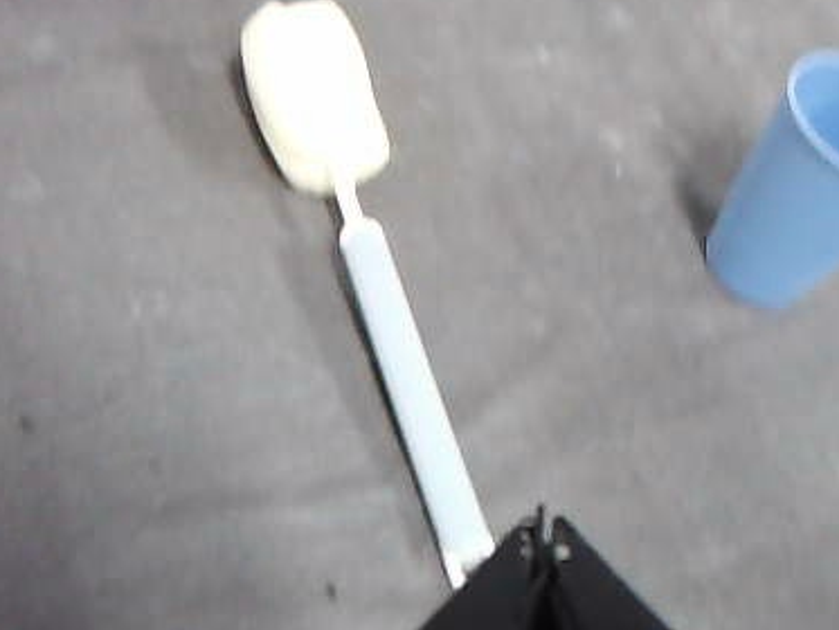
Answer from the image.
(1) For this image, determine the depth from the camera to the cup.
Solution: Roughly 42.8 cm.
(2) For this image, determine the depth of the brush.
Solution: Roughly 41.1 cm.
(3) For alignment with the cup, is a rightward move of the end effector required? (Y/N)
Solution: Y.
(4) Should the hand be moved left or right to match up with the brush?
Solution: Left.
